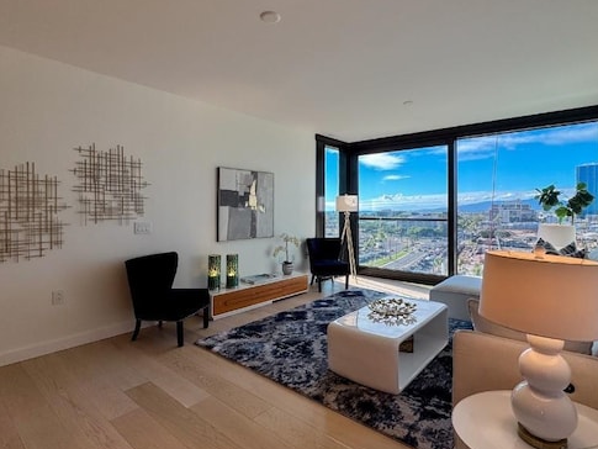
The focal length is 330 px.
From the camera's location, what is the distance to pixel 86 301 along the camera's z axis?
3.25m

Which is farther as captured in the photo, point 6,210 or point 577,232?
point 577,232

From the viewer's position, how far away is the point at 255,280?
4.41 m

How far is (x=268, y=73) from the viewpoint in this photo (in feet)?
10.2

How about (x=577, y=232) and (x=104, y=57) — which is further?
(x=577, y=232)

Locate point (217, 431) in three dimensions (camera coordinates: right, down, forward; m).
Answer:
(-0.46, 1.17, 1.97)

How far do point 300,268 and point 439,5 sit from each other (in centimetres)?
415

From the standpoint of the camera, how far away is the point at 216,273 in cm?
404

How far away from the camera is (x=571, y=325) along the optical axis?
3.44ft

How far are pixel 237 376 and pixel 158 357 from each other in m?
0.81

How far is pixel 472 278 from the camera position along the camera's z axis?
3.98 meters

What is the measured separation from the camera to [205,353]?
117 inches

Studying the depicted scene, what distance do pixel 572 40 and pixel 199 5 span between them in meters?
2.79

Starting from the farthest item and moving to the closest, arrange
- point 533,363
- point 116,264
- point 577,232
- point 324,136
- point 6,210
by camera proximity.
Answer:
point 324,136, point 577,232, point 116,264, point 6,210, point 533,363

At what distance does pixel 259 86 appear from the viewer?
3.47m

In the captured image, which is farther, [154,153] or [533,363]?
[154,153]

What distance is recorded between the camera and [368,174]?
20.5ft

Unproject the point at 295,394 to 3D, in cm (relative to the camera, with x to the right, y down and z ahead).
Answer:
(-2, 116, 233)

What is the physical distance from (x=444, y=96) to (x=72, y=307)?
4413 millimetres

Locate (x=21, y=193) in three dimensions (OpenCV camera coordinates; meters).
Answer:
(-2.30, -0.27, 2.85)

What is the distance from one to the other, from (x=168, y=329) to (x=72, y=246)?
4.02ft

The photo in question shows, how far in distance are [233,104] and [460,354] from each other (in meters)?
3.61

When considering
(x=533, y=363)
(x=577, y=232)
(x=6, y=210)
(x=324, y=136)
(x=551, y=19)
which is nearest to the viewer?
(x=533, y=363)
